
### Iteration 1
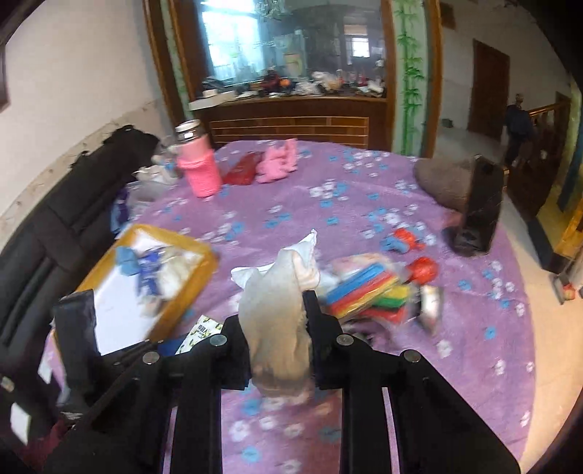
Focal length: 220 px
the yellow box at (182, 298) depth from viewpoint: 289 millimetres
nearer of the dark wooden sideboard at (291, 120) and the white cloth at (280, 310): The white cloth
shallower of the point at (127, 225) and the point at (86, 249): The point at (86, 249)

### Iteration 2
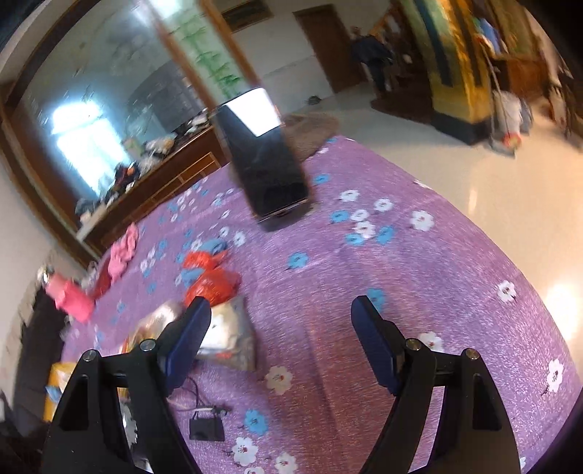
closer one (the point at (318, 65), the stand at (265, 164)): The stand at (265, 164)
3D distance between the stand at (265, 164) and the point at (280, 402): 237 millimetres
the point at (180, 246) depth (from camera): 384 millimetres

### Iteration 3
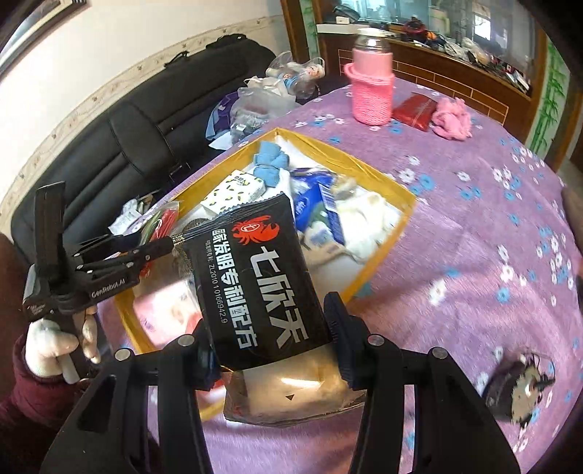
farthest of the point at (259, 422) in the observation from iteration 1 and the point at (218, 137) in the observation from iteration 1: The point at (218, 137) in the observation from iteration 1
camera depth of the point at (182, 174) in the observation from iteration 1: 1161 millimetres
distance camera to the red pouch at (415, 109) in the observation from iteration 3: 332 millimetres
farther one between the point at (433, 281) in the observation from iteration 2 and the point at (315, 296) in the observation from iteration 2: The point at (315, 296) in the observation from iteration 2
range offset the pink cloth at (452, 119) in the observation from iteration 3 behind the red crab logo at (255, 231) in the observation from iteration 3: 179 millimetres
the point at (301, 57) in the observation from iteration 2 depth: 3107 millimetres
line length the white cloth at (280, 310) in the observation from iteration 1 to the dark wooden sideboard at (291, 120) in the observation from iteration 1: 1179 millimetres
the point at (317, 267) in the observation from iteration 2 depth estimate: 213 millimetres
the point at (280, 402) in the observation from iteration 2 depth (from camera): 136 millimetres
